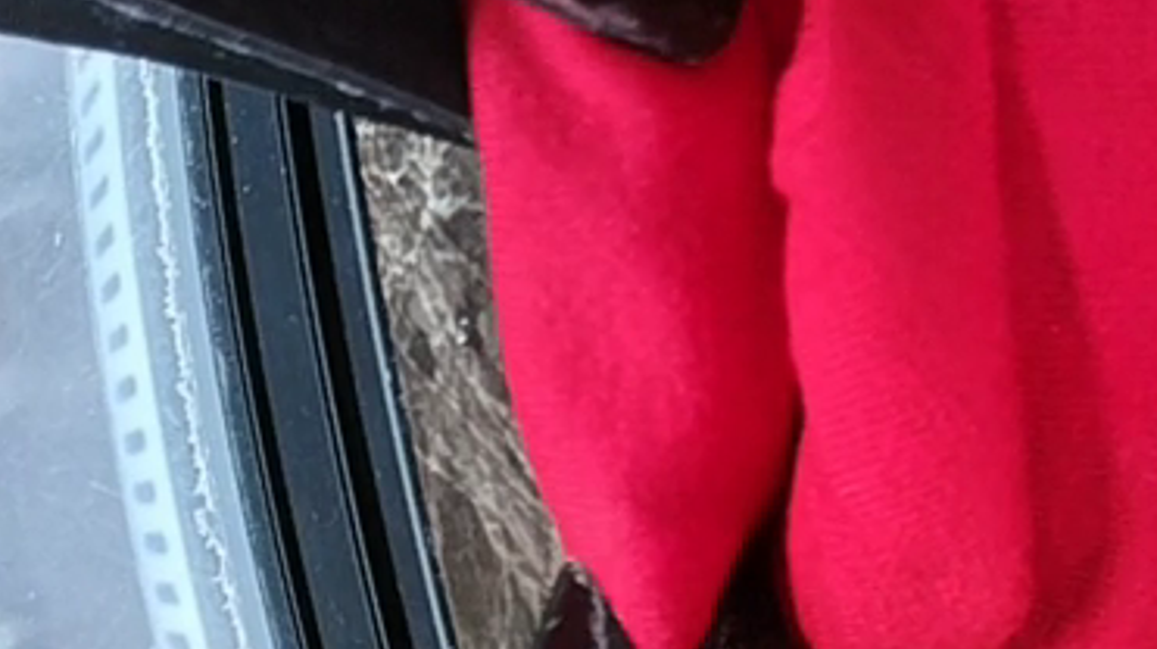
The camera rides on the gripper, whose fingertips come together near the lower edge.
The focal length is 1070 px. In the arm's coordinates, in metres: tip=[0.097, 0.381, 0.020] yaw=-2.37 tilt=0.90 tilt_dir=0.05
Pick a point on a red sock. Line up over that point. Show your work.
Red sock: at (1155, 229)
Going straight down, the gripper lands at: (735, 589)
Offset right in the image ≈ 0.035 m
Offset up in the image ≈ 0.032 m
Image right, in the arm's axes = (cos(yaw), sin(yaw)) = (cos(-2.37), sin(-2.37)) = (-0.717, -0.697)
Image up, in the arm's axes = (-sin(yaw), cos(yaw)) = (0.697, -0.717)
Move = offset right * image right + offset up * image up = 0.035 * (-0.717, -0.697) + 0.032 * (0.697, -0.717) = (-0.003, -0.047) m
Goal = tip + move = (0.097, 0.381) + (-0.003, -0.047) = (0.094, 0.334) m
Length of the move = sqrt((-0.003)^2 + (-0.047)^2) = 0.047 m
Already lined up (within 0.02 m)? 0.047 >= 0.02, so no
